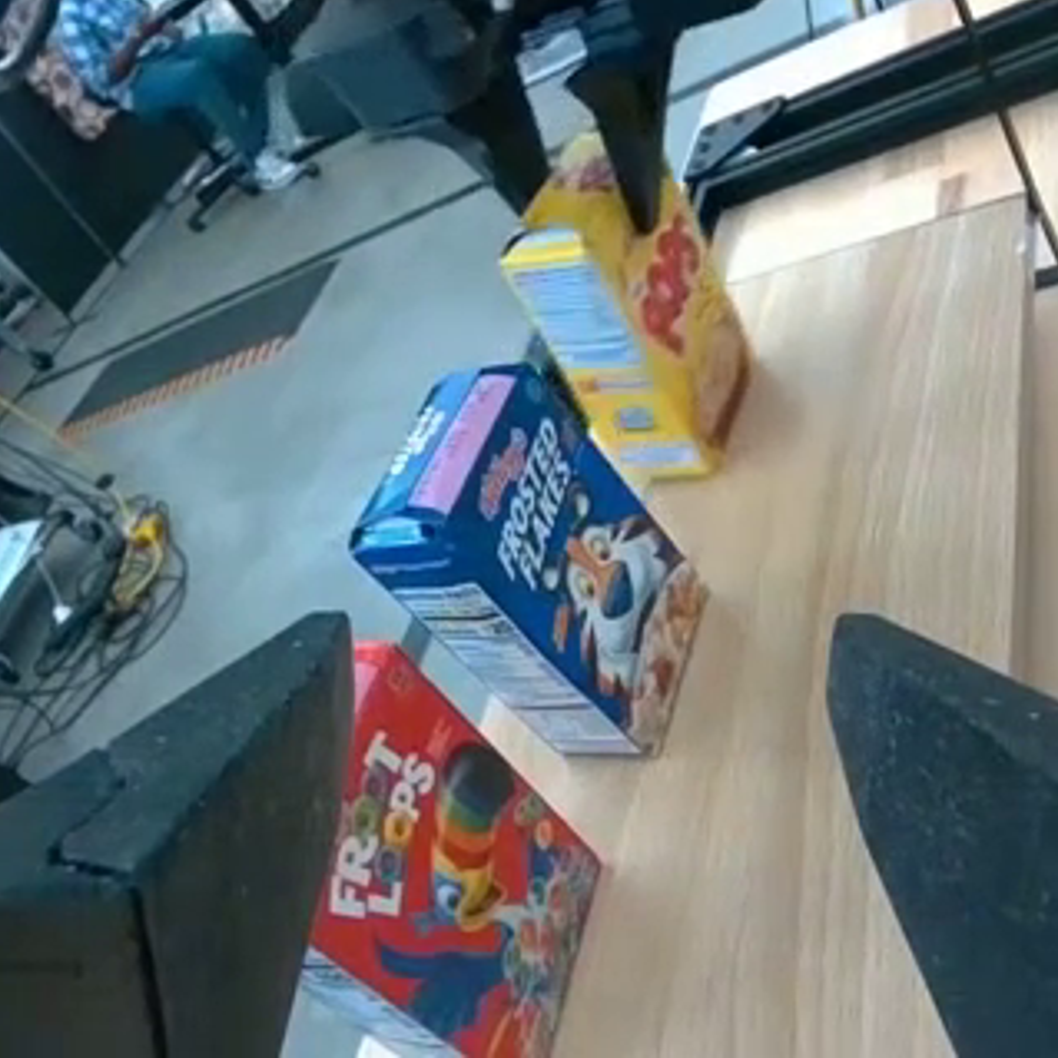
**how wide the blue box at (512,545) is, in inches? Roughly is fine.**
3

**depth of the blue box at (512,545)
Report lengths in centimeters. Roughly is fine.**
32

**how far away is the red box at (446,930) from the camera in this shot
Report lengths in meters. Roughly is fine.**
0.28

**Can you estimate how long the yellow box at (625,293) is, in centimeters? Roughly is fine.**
13

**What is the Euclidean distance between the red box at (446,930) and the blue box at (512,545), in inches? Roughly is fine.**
4

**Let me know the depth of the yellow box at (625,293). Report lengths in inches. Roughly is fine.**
16

